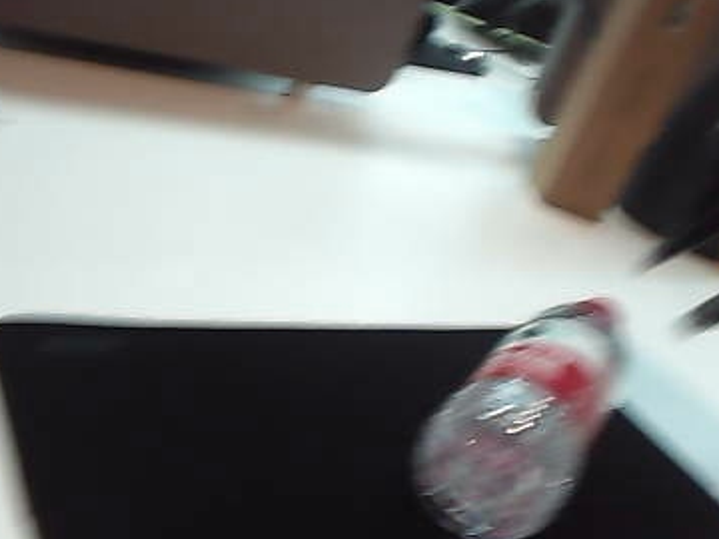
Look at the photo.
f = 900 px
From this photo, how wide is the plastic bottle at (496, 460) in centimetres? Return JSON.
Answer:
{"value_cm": 6.0}
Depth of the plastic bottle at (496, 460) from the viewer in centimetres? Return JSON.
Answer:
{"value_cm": 36.9}
